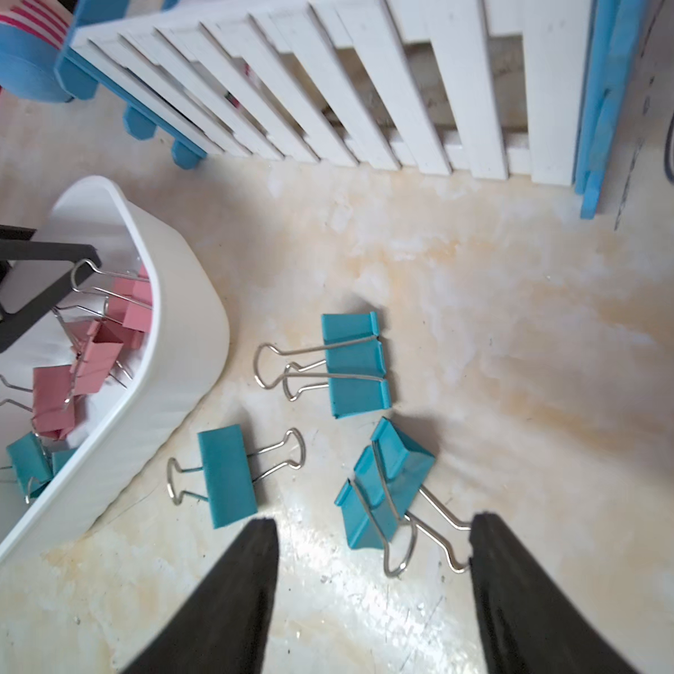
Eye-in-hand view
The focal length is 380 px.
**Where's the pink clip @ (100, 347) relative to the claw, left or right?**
Left

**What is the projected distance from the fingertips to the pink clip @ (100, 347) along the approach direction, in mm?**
About 169 mm

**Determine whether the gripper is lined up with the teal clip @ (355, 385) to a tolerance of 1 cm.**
No

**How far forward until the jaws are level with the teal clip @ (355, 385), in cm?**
About 10.2 cm

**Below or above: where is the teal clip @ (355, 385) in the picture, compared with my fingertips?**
Above

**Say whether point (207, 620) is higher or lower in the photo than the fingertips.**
Lower

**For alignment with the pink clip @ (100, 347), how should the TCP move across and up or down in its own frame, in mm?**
Left by 190 mm / down by 39 mm

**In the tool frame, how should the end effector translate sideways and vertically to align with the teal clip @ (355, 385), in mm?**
Left by 8 mm / down by 23 mm

